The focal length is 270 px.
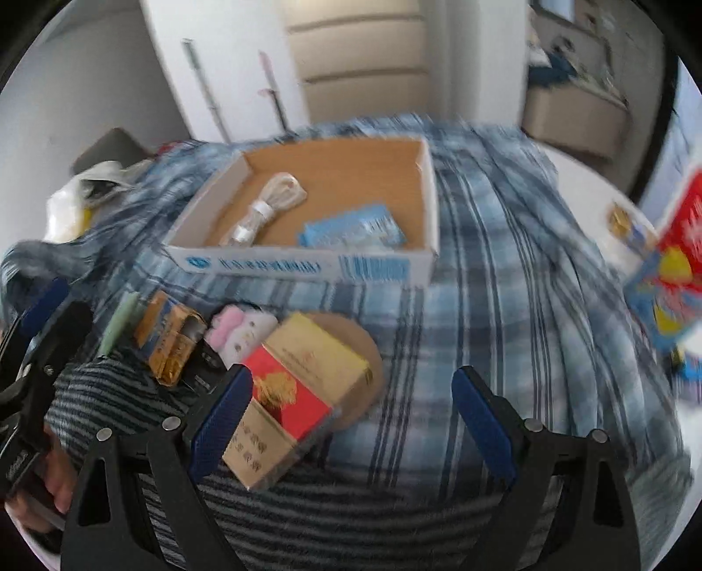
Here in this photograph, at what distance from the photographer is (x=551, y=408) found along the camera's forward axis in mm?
131

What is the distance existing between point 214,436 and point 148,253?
1.002 ft

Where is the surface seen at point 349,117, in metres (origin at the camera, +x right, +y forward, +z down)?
(-0.002, 0.979, -0.748)

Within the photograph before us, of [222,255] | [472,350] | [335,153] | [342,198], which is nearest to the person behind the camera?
[472,350]

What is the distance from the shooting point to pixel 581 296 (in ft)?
0.47

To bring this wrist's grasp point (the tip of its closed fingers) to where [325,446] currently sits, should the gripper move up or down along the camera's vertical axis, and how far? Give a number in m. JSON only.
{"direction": "down", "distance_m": 0.057}

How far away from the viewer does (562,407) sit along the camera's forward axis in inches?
5.06

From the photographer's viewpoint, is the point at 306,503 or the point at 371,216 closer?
the point at 306,503

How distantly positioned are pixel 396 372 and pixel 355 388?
0.05m

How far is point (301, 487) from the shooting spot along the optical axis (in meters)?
0.11

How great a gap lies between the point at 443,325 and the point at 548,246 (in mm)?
121

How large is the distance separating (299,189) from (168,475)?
11.12 inches

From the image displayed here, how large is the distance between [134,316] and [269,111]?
164.4 centimetres

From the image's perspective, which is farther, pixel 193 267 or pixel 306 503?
pixel 193 267

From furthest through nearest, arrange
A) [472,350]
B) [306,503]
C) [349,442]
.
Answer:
[472,350] → [349,442] → [306,503]

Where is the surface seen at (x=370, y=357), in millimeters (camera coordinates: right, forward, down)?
(13, 161, 39)

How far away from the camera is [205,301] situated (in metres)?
0.22

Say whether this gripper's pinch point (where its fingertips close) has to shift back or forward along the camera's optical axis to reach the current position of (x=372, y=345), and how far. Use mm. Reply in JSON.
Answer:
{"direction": "forward", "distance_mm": 36}

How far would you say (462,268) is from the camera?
0.20m

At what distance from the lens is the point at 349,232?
20.5cm

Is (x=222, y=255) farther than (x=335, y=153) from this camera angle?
No

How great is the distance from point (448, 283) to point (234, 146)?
45.3 centimetres

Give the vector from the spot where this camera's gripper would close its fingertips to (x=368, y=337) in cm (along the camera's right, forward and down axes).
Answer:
(1.1, 4.0, -0.8)

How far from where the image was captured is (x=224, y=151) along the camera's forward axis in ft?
1.35

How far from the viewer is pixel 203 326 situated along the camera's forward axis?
0.562 ft

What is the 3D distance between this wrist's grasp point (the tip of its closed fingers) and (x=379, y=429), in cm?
5.2

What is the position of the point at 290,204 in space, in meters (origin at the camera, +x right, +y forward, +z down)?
(-0.063, 0.274, -0.095)
